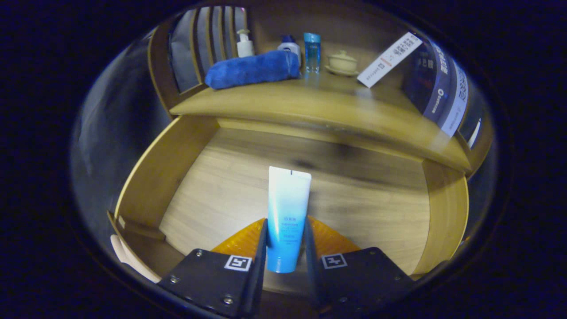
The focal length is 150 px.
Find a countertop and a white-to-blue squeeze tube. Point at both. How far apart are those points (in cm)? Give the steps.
Countertop: at (310, 108), depth ≈ 14.6 cm
White-to-blue squeeze tube: at (287, 199), depth ≈ 12.9 cm
Gap across the image ≈ 11.0 cm
Depth gap = 14.6 − 12.9 = 1.7 cm
Straight-line distance = √(gap across the image² + depth gap²) = √(11.0² + 1.7²) = 11.1 cm
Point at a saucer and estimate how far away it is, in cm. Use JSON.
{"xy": [343, 73], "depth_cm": 24.4}
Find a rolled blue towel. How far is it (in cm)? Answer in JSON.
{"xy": [252, 68], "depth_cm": 17.7}
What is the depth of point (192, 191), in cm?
21.3
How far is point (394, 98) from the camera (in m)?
0.194
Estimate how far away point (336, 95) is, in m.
0.174
